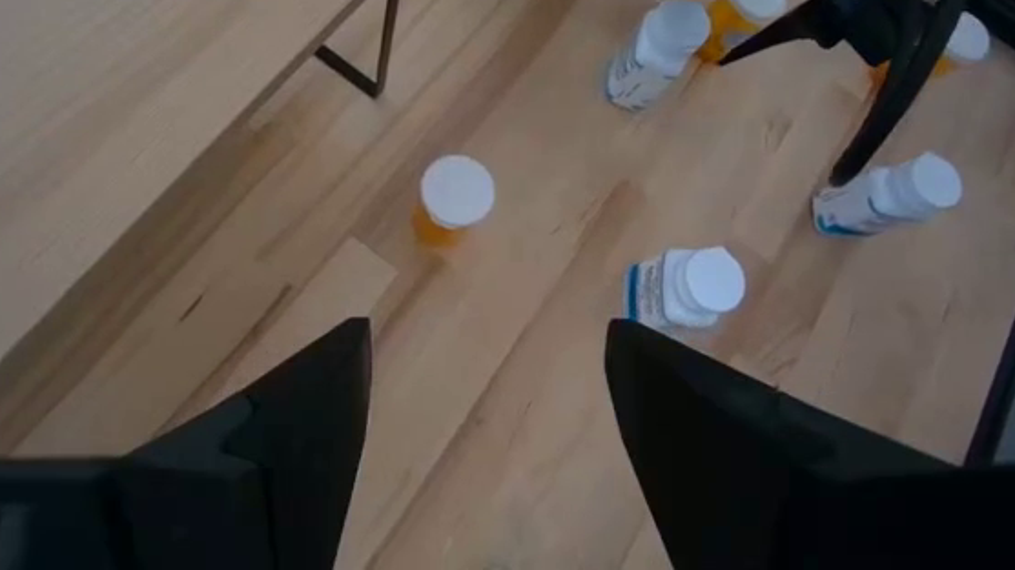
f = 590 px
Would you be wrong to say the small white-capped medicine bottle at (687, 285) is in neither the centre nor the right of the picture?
Yes.
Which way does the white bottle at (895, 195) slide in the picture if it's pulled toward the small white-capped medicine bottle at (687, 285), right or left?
Left.
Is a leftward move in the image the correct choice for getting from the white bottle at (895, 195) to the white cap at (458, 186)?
Yes.
